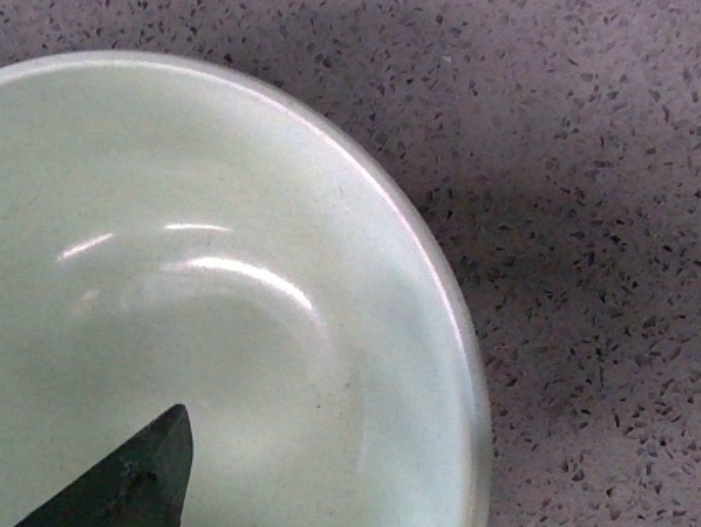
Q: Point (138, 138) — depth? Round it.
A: about 14 cm
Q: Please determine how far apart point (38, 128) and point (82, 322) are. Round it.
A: about 6 cm
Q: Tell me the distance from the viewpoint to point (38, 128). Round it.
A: about 13 cm
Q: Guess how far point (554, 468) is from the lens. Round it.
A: about 15 cm
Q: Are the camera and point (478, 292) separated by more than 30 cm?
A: no
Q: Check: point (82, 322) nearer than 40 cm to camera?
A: yes
